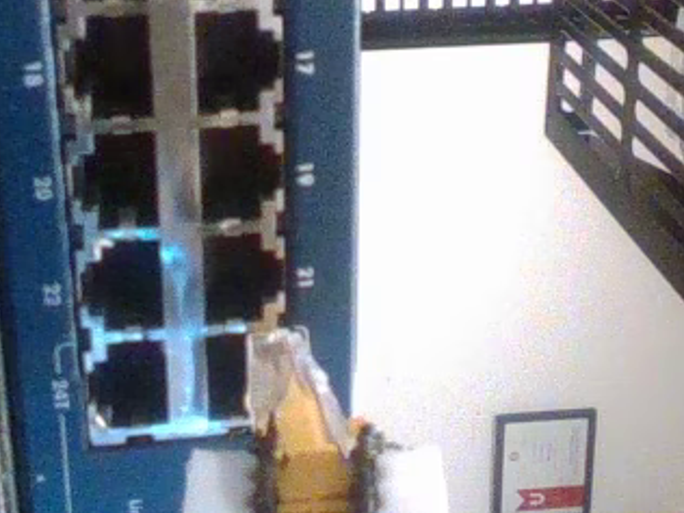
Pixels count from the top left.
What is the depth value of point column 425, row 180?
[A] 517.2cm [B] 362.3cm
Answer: B
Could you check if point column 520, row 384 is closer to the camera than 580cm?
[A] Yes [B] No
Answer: A
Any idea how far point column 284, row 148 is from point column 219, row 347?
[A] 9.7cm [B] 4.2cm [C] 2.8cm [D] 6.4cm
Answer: C
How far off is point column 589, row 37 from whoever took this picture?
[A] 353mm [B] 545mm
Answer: B
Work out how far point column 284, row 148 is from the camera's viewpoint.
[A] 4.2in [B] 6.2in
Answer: B
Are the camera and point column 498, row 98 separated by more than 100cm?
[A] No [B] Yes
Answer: B
